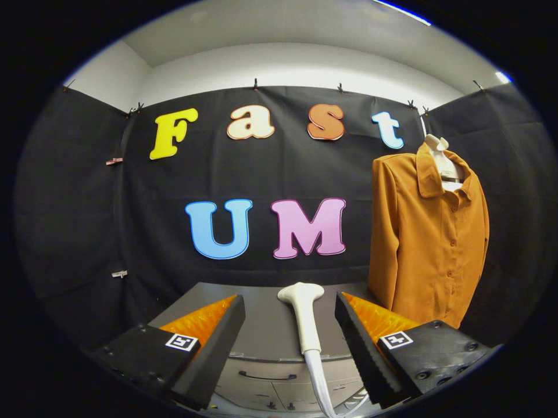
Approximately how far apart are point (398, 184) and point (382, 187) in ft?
0.131

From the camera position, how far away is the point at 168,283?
0.900 m

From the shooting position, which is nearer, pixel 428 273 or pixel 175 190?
pixel 428 273

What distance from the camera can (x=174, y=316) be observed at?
345 millimetres

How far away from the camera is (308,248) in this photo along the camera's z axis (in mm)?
918

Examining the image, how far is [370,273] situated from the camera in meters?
0.447

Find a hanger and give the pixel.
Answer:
(440, 153)

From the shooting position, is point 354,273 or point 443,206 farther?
point 354,273

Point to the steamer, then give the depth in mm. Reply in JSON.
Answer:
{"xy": [305, 319], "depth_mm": 311}

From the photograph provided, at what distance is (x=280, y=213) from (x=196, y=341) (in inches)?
33.54

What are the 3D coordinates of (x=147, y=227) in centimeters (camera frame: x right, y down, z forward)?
(-73.9, 10.7, 88.2)

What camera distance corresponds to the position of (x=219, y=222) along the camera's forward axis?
0.907 metres

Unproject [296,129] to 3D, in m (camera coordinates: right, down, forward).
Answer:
(0.083, -0.483, 0.917)

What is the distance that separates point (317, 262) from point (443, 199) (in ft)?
2.316

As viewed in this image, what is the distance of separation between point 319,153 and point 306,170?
13.1cm

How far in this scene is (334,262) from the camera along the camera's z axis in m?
0.920

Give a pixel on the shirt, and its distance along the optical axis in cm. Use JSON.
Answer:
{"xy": [425, 238], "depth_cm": 35.4}

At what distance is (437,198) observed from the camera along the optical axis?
0.348 meters

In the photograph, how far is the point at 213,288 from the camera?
0.541 metres
